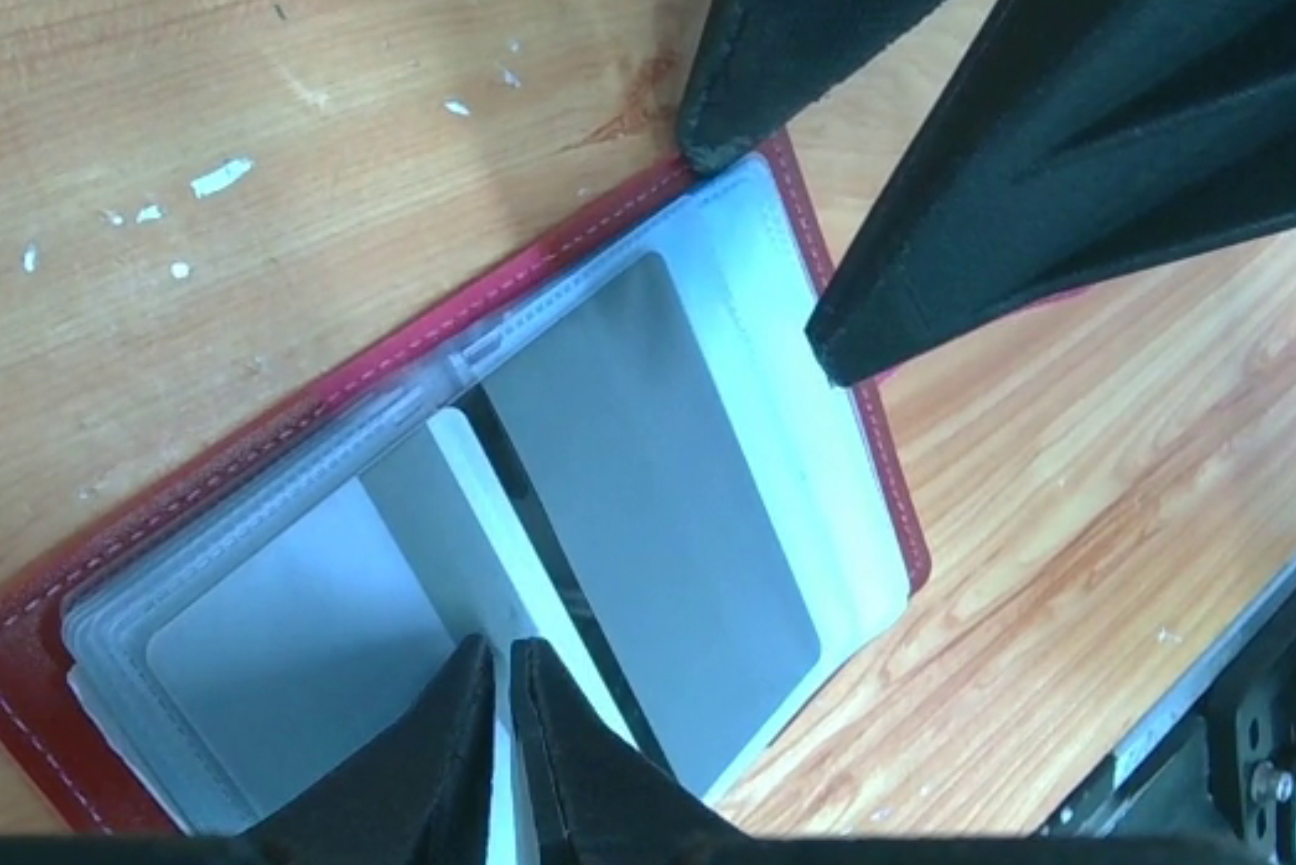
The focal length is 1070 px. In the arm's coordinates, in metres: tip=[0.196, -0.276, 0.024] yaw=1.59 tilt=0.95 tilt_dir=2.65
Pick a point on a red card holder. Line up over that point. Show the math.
Red card holder: at (11, 663)
Spot straight below the gripper: (476, 653)
Offset right in the image ≈ -0.060 m
Offset up in the image ≈ 0.003 m
Image right, in the arm's axes = (cos(yaw), sin(yaw)) = (cos(1.59), sin(1.59)) = (-0.019, 1.000)
Image up, in the arm's axes = (-sin(yaw), cos(yaw)) = (-1.000, -0.019)
Move = offset right × image right + offset up × image up = -0.060 × (-0.019, 1.000) + 0.003 × (-1.000, -0.019) = (-0.002, -0.060) m
New position = tip + move = (0.196, -0.276) + (-0.002, -0.060) = (0.194, -0.336) m
Length of the move = √((-0.002)² + (-0.060)²) = 0.060 m
Lined up before moving (within 0.02 m)? 0.060 ≥ 0.02, so no
